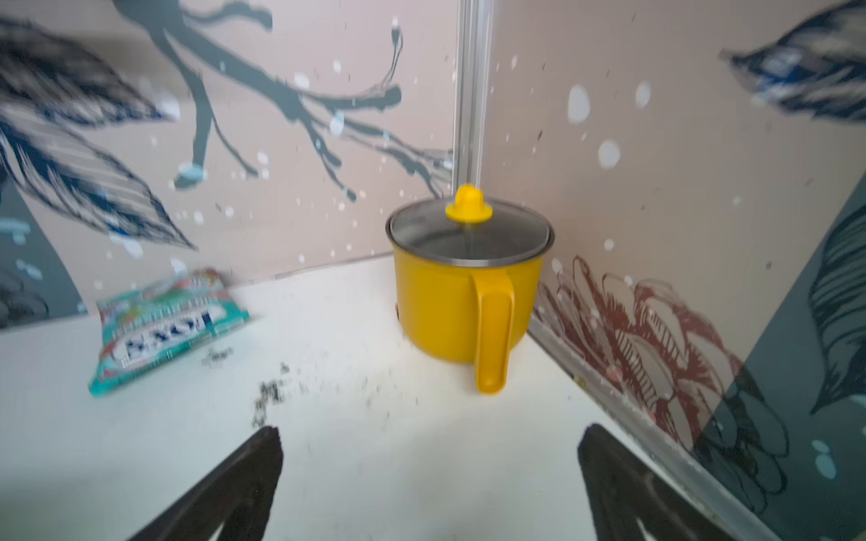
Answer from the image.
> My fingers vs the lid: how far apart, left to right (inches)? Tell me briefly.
1.3 inches right.
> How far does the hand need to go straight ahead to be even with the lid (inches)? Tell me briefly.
Still 8.2 inches.
